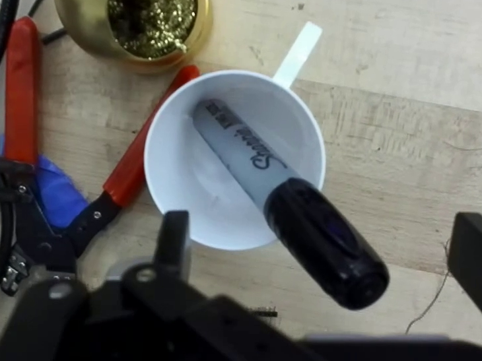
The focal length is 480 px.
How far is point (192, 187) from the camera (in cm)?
24.1
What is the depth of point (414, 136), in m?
0.26
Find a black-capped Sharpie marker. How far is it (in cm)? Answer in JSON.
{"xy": [280, 193], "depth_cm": 17.3}
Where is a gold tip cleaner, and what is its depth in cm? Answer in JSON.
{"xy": [94, 13], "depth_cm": 20.8}
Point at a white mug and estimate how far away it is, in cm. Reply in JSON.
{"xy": [166, 167], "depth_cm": 21.9}
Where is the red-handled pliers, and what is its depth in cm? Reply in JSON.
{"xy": [53, 243], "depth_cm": 28.3}
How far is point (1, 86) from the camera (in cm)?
28.2
